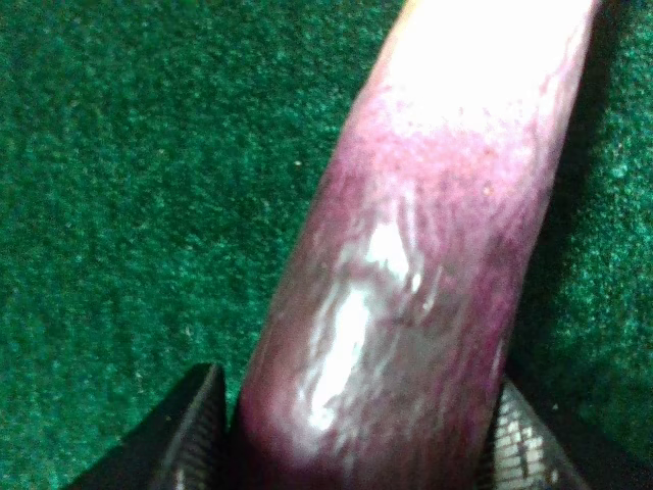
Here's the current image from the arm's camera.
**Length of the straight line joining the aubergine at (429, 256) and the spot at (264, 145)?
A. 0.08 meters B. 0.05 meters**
B.

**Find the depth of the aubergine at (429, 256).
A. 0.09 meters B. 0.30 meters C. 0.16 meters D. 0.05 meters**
A.

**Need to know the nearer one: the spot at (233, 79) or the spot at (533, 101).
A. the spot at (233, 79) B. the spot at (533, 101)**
B.

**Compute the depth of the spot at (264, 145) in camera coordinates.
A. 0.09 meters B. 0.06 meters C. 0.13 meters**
C.

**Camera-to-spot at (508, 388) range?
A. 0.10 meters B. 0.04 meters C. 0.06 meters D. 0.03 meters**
A.

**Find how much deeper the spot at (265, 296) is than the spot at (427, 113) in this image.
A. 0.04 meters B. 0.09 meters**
A.

